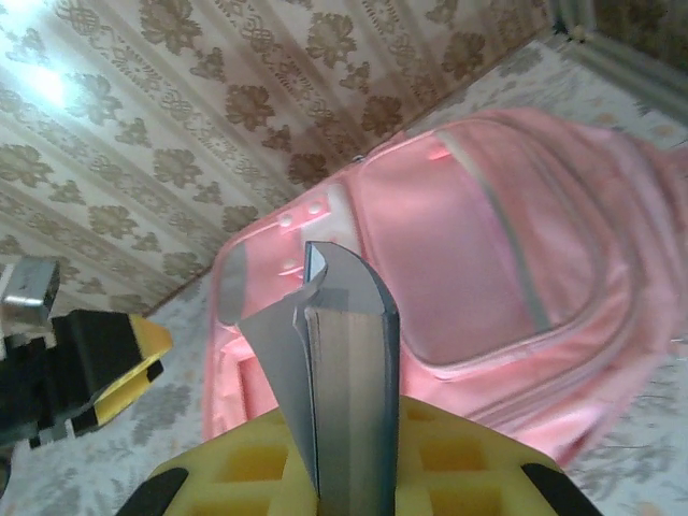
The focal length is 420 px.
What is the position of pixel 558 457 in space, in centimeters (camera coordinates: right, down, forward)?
(15.0, 14.1, 29.4)

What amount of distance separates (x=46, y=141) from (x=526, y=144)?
1.900 ft

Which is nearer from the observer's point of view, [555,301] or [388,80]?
[555,301]

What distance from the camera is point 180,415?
571 mm

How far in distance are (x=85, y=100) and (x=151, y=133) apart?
0.08 meters

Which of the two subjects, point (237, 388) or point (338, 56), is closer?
point (237, 388)

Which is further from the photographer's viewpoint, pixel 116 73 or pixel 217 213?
pixel 217 213

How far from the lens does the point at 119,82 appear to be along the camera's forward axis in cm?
51.5

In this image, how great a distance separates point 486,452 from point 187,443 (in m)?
0.56

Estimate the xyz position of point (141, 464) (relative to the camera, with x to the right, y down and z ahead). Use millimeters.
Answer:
(-279, 280, 562)

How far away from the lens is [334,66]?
1.852 ft

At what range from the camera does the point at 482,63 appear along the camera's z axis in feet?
2.01

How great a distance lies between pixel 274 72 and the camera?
1.809 feet

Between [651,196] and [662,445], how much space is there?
174 millimetres

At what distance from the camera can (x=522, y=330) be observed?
0.27 meters

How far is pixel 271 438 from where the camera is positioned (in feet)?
0.24

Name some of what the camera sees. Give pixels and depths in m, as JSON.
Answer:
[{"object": "book", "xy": [349, 356], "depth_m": 0.059}, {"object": "bag", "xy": [484, 247], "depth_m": 0.307}]

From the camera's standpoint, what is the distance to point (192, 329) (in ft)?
2.15
